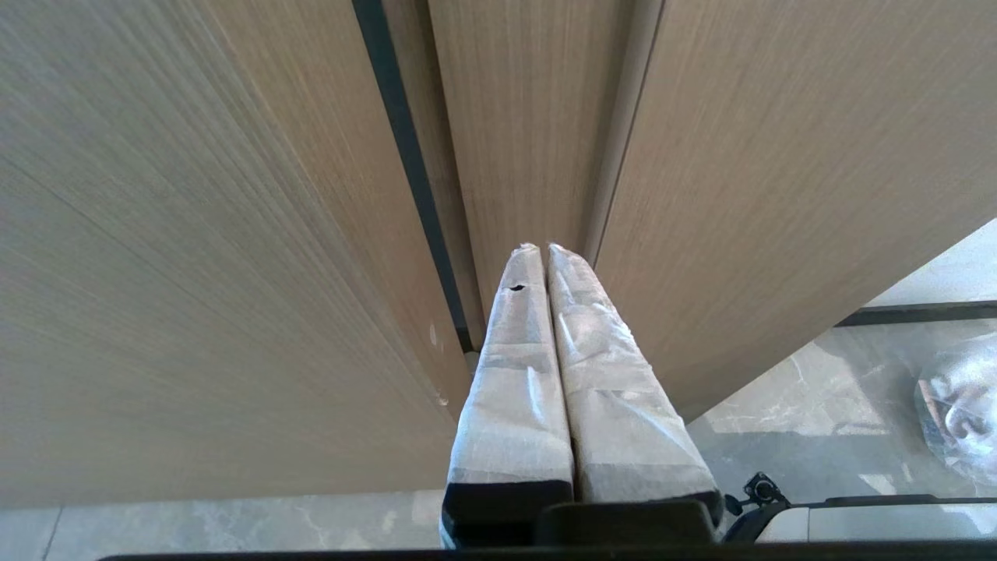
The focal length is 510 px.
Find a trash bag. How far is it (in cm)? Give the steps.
Pixel: (956, 382)
Endpoints: (955, 345), (955, 471)
Span in pixels = 471 - 345 = 126 px
Actual span ≈ 19.2 cm
Depth = focal length * actual span / span in pixels = 510 * 19.2 / 126 = 77.7 cm
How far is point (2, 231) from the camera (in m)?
0.121
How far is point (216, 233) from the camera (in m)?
0.126
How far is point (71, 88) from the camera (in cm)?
8.9
